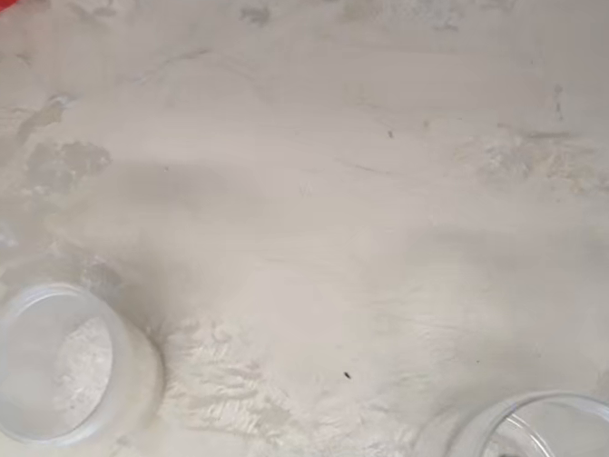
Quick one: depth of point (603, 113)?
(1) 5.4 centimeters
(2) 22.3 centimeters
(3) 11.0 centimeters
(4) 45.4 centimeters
4
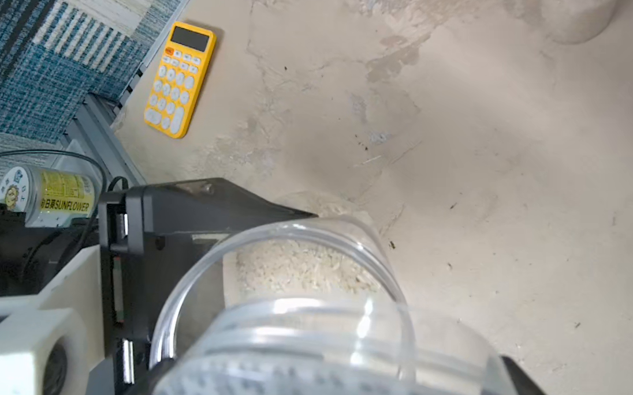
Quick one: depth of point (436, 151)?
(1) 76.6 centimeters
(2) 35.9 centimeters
2
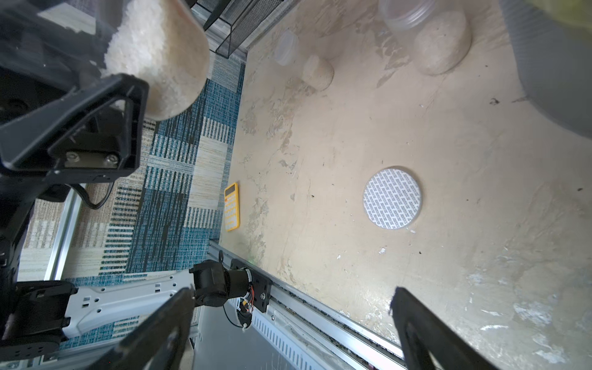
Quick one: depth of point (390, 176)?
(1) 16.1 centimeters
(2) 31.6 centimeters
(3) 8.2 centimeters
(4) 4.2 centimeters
2
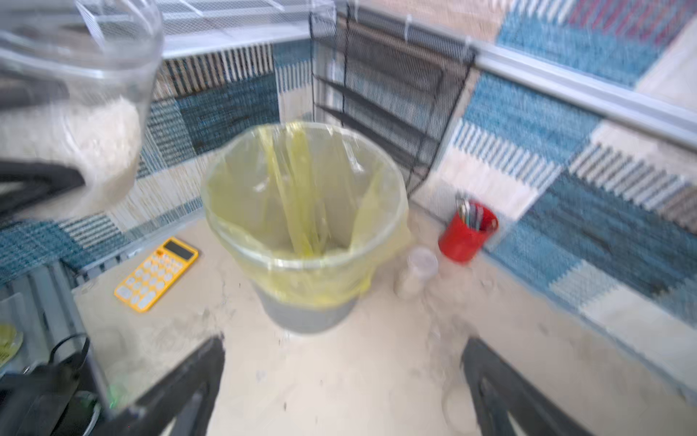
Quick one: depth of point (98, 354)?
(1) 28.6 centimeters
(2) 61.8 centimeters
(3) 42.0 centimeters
3
